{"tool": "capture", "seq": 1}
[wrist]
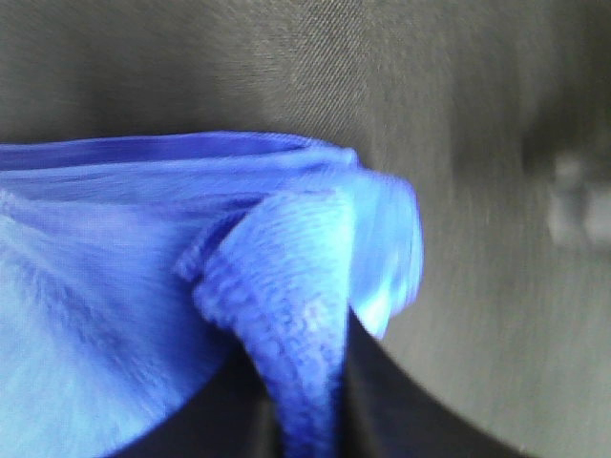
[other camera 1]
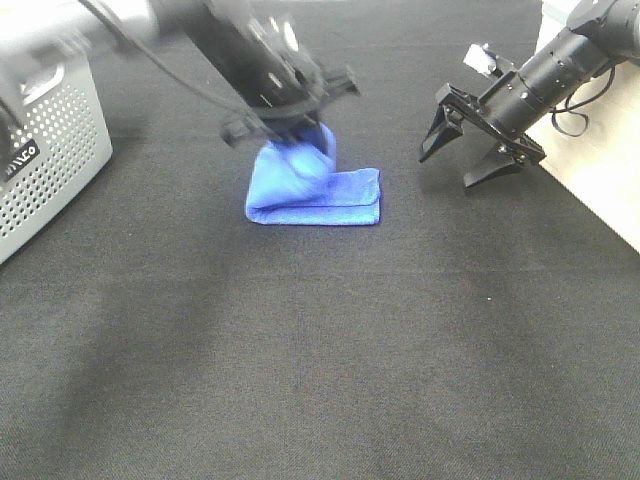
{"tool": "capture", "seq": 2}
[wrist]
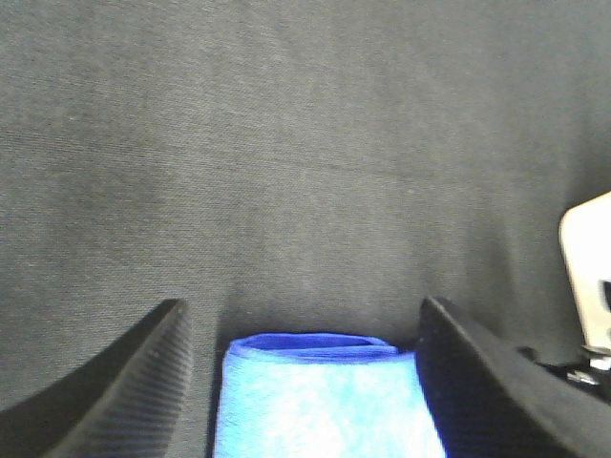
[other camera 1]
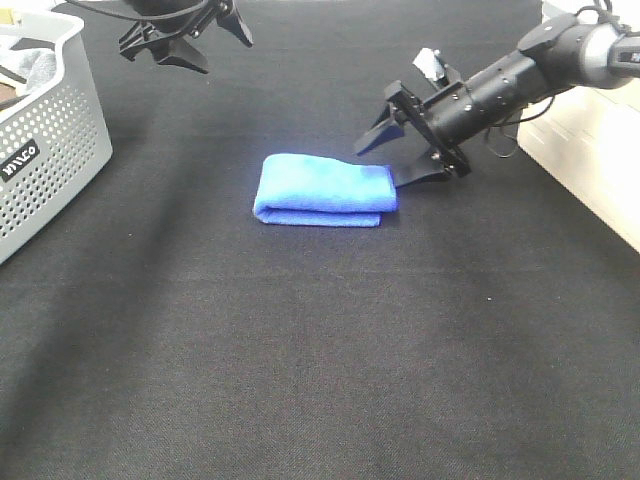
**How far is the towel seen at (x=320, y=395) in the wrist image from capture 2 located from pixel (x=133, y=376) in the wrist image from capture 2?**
~20.1 centimeters.

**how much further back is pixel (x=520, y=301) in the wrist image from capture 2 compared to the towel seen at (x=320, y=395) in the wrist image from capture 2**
~16.5 centimeters.

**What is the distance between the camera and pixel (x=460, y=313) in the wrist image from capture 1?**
~26.1 centimeters.

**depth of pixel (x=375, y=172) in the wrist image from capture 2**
~36.6 centimeters.

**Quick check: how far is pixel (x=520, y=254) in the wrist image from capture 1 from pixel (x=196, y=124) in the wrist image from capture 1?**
~20.5 centimeters.

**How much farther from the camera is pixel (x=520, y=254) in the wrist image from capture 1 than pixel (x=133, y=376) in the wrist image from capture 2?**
19.8 centimeters.

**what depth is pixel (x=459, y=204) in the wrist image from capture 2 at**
~40.8 centimeters.

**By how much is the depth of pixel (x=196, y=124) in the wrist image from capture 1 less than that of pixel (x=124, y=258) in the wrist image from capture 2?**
7.8 centimeters.

